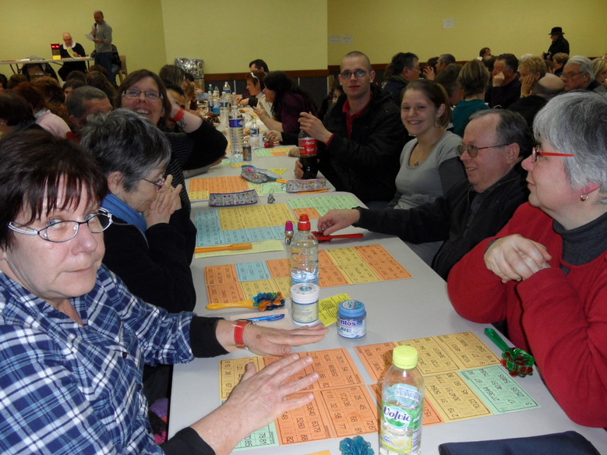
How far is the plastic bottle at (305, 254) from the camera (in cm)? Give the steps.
Opposite edges: (303, 214), (304, 283)
Actual size ≈ 17.4 cm
Size in the image = √((304 − 303)² + (283 − 214)²) = 69 px
Focal length ≈ 520 px
Distance = focal length × actual size / size in the image = 520 × 17.4 / 69 = 131.1 cm
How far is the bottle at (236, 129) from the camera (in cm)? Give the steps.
Opposite edges: (236, 106), (236, 159)
Actual size ≈ 32.7 cm
Size in the image = 159 − 106 = 53 px
Distance = focal length × actual size / size in the image = 520 × 32.7 / 53 = 320.8 cm
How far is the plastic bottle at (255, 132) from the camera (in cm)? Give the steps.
Opposite edges: (255, 119), (256, 148)
Actual size ≈ 20.9 cm
Size in the image = √((256 − 255)² + (148 − 119)²) = 29 px
Distance = focal length × actual size / size in the image = 520 × 20.9 / 29 = 374.8 cm
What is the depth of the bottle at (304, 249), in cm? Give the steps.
Opposite edges: (304, 214), (304, 283)
Actual size ≈ 17.4 cm
Size in the image = 283 − 214 = 69 px
Distance = focal length × actual size / size in the image = 520 × 17.4 / 69 = 131.1 cm
